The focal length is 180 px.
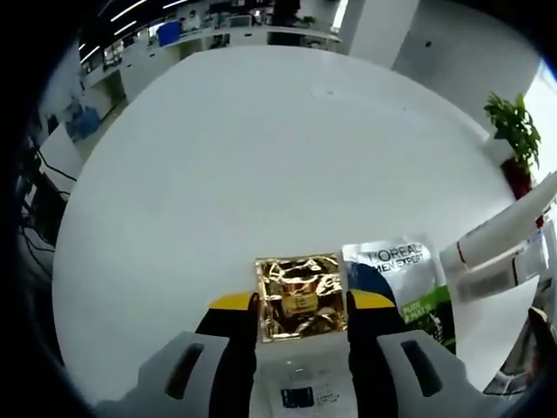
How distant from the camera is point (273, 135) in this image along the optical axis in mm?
208

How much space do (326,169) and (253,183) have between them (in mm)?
78

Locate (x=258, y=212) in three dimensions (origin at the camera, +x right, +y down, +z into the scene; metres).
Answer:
(-0.032, -0.002, 0.156)

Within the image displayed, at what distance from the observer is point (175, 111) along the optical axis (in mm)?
223

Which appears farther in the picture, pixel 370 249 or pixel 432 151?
pixel 432 151

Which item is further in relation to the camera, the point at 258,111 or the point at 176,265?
the point at 258,111

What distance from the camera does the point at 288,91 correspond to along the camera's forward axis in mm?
279

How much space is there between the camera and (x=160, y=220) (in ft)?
0.453

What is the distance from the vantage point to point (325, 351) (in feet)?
0.356

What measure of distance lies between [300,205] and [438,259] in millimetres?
163

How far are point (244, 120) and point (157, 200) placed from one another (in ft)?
0.491

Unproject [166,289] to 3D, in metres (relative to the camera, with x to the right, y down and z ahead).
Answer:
(-0.105, 0.060, 0.112)

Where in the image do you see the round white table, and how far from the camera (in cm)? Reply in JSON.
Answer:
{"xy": [244, 157], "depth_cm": 18.5}

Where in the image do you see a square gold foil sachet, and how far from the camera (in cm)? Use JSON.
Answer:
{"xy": [300, 287], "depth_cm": 12.7}

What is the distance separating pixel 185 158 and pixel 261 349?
0.203 meters

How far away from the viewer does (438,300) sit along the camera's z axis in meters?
0.130

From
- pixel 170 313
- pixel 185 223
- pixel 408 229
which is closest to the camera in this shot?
pixel 170 313

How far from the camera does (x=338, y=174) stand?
19.0 centimetres

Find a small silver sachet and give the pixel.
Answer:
(300, 394)

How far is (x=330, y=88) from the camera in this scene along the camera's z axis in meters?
0.311
